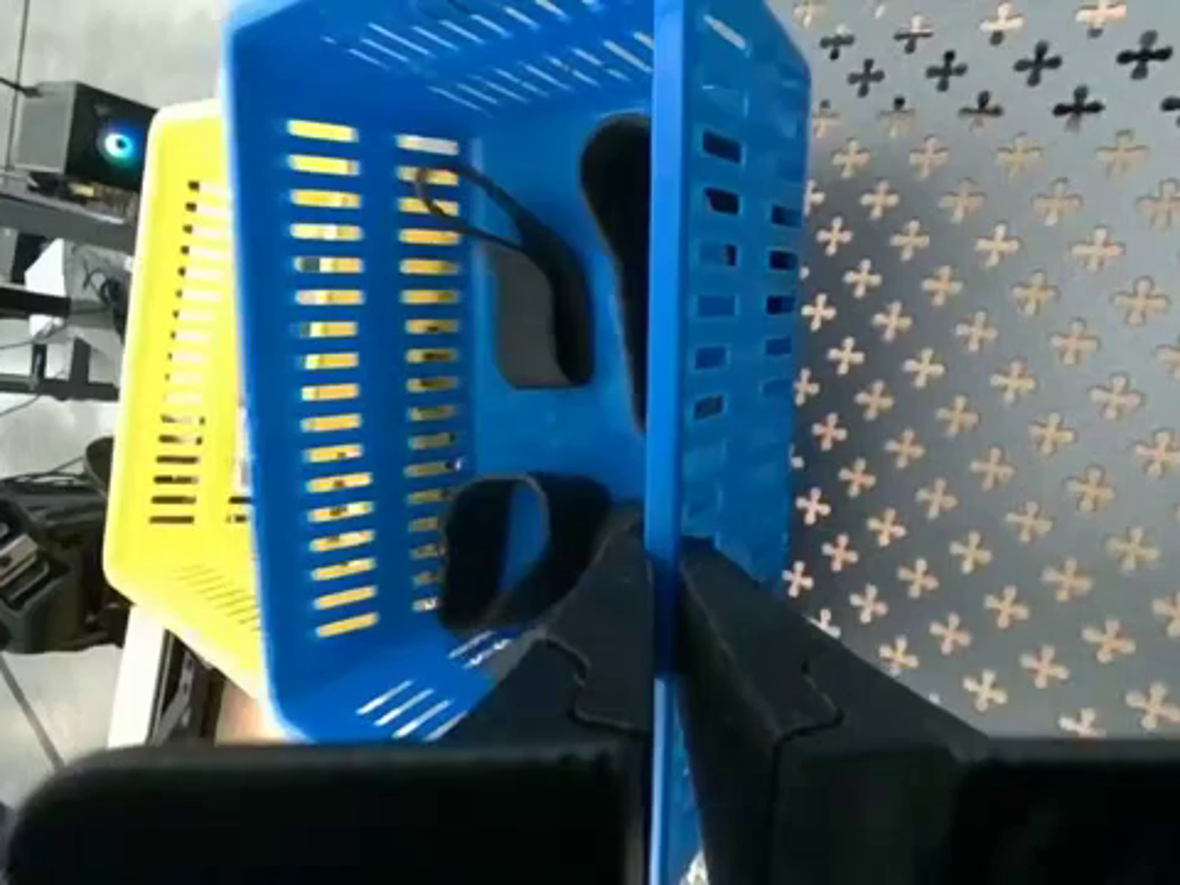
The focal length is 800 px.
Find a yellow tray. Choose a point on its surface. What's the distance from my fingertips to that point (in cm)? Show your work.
Where the fingertips would meet: pixel (668, 573), depth ≈ 10.9 cm
Yellow tray: pixel (178, 544), depth ≈ 27.1 cm
Forward = object depth - fingertip depth = 27.1 - 10.9 = 16.2 cm
Right of the fingertips ≈ -15.1 cm
Down from the fingertips ≈ 1.8 cm
Distance = √(forward² + right² + down²) = √(16.2² + (-15.1)² + 1.8²) = 22.2 cm
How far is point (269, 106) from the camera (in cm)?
17.9
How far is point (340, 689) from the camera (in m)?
0.193
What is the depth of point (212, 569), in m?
0.267
